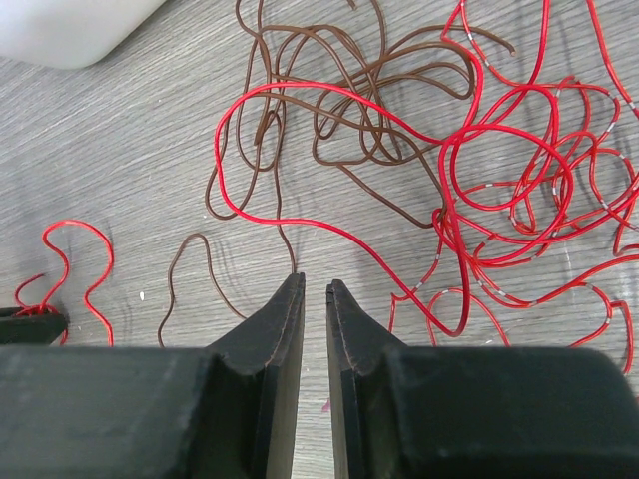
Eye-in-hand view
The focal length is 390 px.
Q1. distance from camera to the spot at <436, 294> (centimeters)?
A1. 18.5 cm

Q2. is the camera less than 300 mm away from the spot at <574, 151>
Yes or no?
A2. yes

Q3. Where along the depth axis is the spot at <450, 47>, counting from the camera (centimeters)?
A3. 16.3 cm

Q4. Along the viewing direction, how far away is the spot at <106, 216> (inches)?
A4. 11.1 in

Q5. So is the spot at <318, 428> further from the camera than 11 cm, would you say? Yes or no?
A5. yes

